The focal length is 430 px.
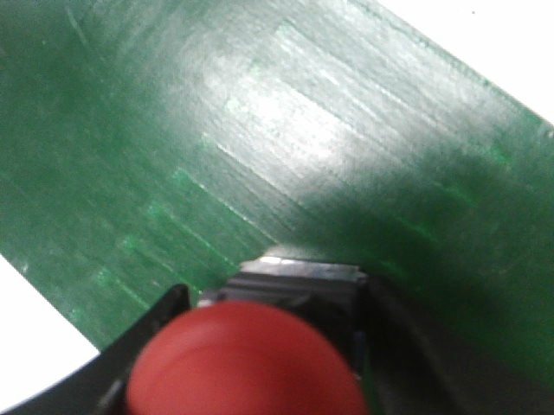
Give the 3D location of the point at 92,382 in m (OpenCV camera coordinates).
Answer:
(-0.030, 0.030, 0.070)

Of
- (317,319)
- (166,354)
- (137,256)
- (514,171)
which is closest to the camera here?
(166,354)

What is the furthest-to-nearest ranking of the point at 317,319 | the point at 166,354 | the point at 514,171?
the point at 514,171 → the point at 317,319 → the point at 166,354

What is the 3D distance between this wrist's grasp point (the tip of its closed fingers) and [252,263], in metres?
0.021

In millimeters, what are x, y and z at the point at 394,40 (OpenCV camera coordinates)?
(34, -44, 121)

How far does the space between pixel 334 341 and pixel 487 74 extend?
0.271ft

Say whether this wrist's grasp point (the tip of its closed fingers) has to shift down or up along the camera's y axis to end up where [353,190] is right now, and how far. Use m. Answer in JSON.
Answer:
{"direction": "up", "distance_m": 0.034}

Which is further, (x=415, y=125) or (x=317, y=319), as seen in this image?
(x=415, y=125)

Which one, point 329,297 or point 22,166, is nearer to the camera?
point 329,297

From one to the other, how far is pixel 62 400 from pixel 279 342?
0.034 metres

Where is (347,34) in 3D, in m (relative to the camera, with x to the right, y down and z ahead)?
(0.021, -0.047, 0.123)

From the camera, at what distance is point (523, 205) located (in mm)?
116

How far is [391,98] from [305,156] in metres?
0.029

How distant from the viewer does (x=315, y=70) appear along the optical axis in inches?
4.94

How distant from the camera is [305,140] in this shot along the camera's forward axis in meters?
0.127

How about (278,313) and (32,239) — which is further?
(32,239)

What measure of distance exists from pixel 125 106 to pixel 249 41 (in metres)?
0.045

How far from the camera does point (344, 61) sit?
0.406 ft

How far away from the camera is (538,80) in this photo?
11.4 cm

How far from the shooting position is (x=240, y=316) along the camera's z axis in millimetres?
74

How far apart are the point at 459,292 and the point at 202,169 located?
0.084m

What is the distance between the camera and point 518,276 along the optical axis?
118 millimetres

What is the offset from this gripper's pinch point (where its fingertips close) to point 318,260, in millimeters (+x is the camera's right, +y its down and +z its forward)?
(11, -13, 12)

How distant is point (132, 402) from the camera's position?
6.7 cm

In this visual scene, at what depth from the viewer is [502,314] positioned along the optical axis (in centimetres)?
12.1

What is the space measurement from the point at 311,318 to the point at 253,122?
0.211 feet

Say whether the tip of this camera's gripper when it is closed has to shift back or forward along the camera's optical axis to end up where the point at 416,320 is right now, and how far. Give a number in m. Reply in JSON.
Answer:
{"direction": "back", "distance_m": 0.028}
